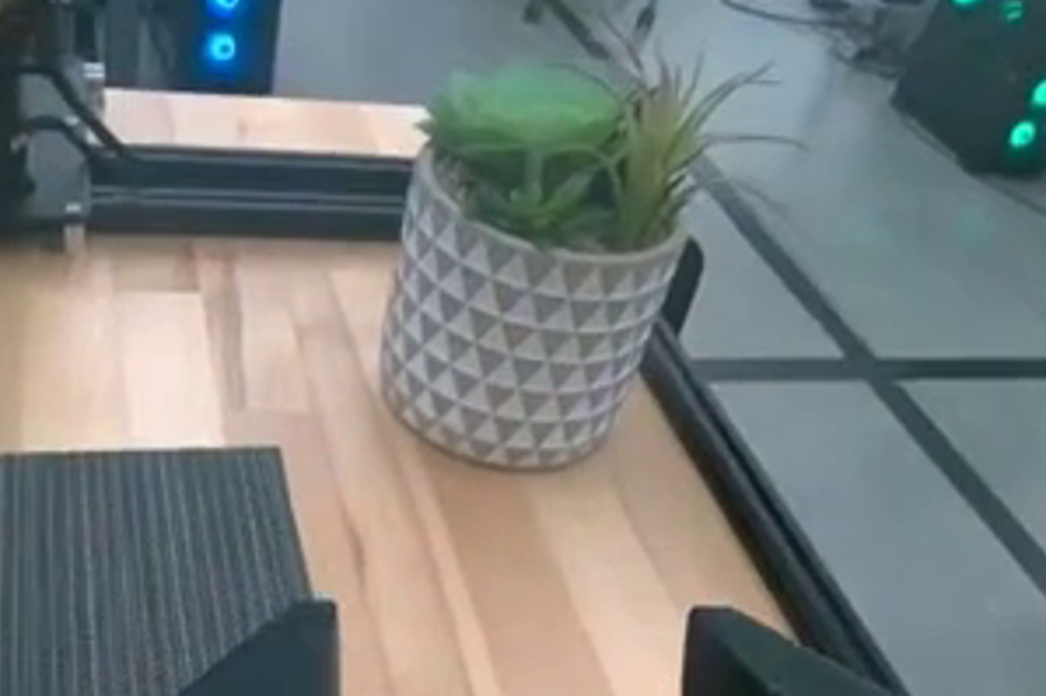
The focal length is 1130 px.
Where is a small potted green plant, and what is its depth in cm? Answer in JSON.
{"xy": [554, 180], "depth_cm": 49.5}
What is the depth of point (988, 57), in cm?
316.4
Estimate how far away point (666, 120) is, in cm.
48.7
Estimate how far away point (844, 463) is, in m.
2.06
